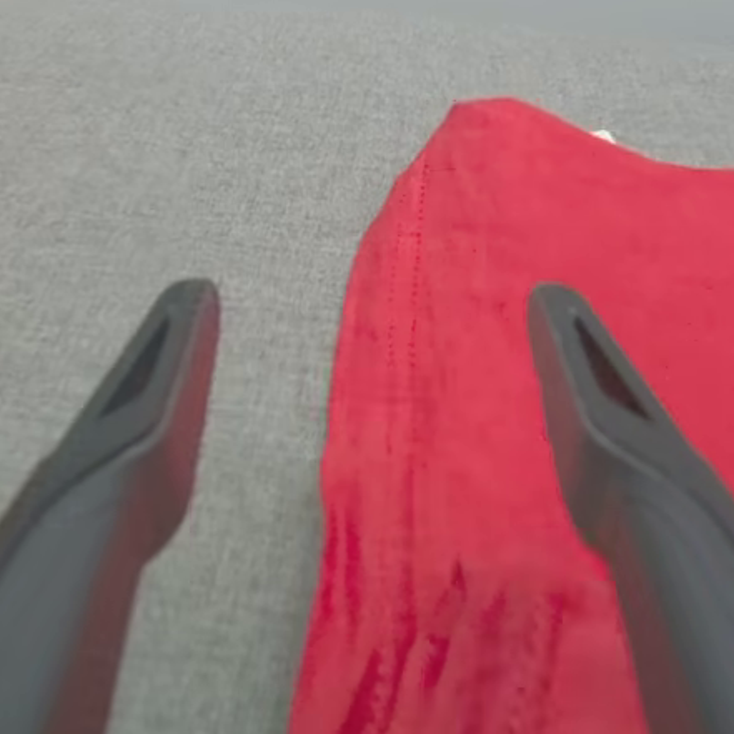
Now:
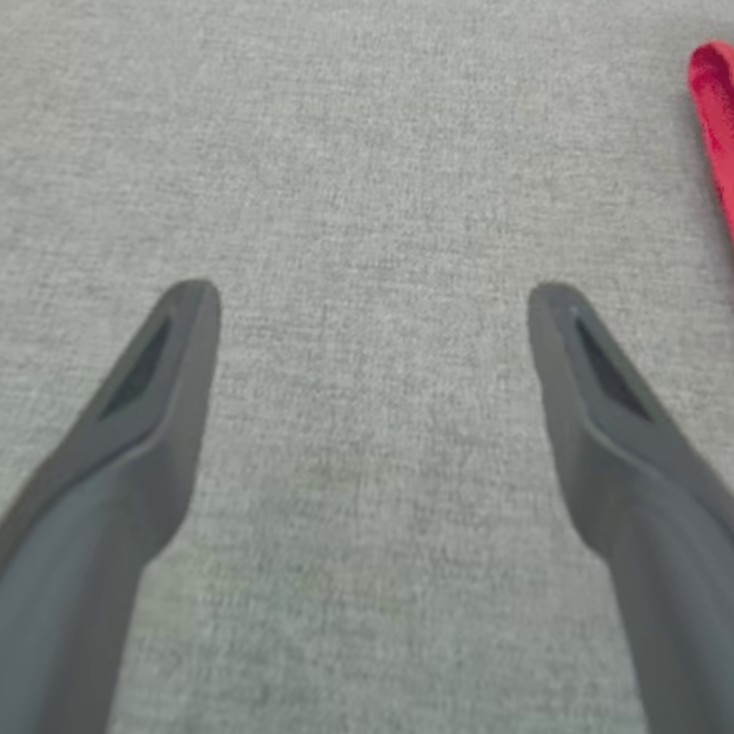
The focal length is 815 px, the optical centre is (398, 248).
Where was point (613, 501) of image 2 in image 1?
on the gripper
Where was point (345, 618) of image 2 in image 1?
out of view
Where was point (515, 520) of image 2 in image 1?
out of view
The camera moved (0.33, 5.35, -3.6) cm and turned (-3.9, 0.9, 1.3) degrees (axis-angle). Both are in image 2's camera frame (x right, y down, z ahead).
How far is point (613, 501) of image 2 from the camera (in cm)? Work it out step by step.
Match in image 1: it moves with the camera, so can't triangulate
Depth ≈ 7.9 cm
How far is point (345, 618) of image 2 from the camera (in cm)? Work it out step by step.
Match in image 1: out of view, so can't triangulate
Depth ≈ 12.1 cm
